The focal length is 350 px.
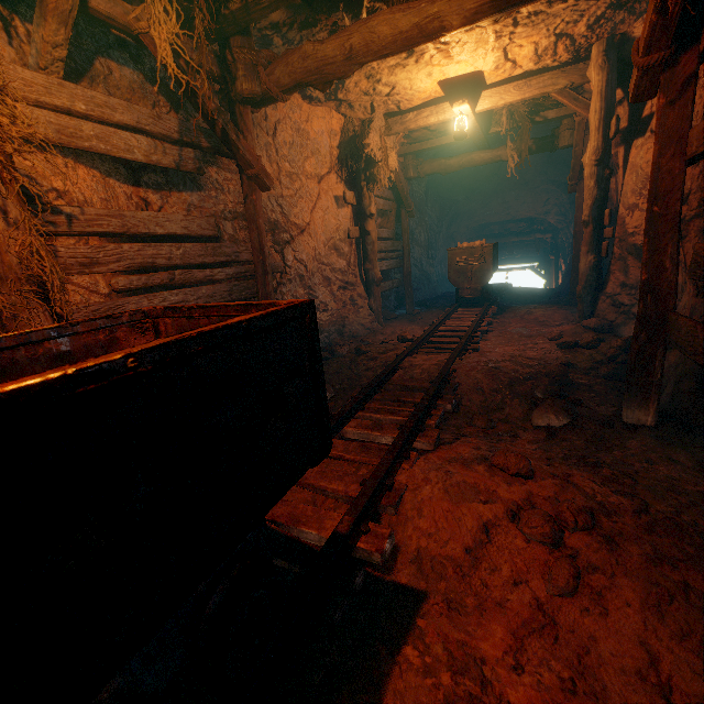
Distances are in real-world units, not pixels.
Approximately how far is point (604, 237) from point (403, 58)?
4.20m

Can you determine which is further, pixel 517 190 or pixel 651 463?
pixel 517 190

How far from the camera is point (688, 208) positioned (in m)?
3.54

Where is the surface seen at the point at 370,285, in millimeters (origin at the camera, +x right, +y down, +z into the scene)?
(410, -1503, 7949)

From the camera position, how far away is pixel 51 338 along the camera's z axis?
56.6 inches

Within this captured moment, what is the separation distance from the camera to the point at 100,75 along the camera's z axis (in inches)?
138

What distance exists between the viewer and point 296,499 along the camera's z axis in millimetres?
2555

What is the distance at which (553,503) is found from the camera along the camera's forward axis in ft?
7.44

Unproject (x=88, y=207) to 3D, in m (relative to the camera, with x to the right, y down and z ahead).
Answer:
(-2.30, -1.26, 3.07)

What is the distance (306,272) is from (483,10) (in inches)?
168

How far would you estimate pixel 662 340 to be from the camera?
9.65 feet

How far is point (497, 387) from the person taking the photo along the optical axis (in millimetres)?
4129

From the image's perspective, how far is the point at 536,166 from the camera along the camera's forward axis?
40.5 feet

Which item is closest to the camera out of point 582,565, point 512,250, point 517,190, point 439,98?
point 582,565

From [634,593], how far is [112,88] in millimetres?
5793

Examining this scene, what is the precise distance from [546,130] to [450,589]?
1182 centimetres

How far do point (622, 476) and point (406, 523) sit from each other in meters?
1.57

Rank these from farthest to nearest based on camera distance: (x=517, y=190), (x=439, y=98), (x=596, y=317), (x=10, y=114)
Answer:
1. (x=517, y=190)
2. (x=439, y=98)
3. (x=596, y=317)
4. (x=10, y=114)

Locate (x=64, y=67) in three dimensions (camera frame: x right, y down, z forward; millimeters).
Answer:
(-2370, -2343, 2900)

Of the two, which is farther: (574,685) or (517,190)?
(517,190)

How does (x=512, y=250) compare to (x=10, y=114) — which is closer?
(x=10, y=114)

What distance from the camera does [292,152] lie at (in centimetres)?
601

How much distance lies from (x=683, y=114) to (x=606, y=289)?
13.0 ft
